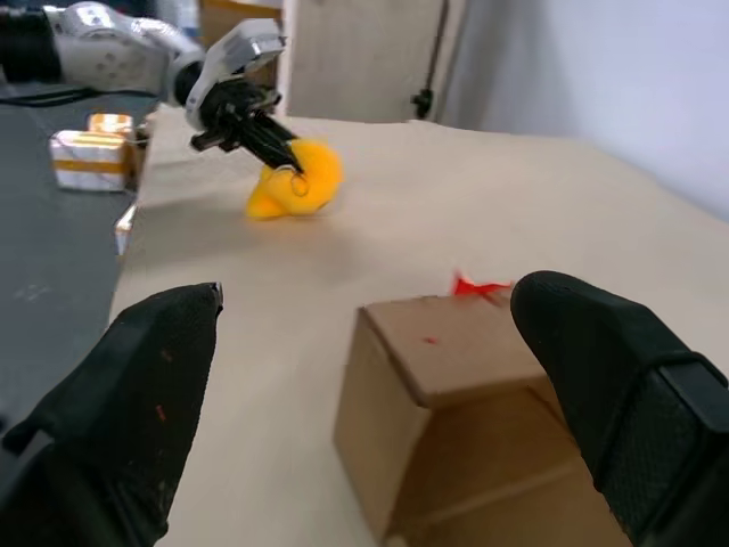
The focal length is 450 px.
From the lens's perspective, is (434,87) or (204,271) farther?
(434,87)

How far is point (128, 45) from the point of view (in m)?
0.371

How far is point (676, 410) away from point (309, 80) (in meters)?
0.930

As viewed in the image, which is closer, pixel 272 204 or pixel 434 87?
pixel 272 204

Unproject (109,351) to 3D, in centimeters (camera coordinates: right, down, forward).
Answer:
(-3.6, 1.1, 6.5)

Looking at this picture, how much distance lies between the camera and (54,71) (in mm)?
362

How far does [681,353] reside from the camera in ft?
0.208

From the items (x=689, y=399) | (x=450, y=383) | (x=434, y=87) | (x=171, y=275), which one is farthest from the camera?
(x=434, y=87)

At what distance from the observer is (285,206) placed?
429mm

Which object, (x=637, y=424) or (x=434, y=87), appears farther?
(x=434, y=87)

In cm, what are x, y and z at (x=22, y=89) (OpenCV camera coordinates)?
(-28.1, -15.4, 37.1)

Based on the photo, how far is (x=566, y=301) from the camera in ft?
0.269

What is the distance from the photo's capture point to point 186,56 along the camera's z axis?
0.393 metres

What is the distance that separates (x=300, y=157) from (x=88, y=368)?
1.181 ft

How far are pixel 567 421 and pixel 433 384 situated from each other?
0.073 meters

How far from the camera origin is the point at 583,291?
3.24 inches

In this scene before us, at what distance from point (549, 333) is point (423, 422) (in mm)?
79

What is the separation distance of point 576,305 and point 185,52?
0.419 meters

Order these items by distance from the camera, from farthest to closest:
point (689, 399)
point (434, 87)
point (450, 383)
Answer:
point (434, 87) > point (450, 383) > point (689, 399)

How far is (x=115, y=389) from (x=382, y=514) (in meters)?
0.174

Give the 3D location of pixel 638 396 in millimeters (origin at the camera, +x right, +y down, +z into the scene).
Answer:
(41, 18, 64)

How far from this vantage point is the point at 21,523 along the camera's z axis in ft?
0.163

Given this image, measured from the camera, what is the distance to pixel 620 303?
0.248 ft
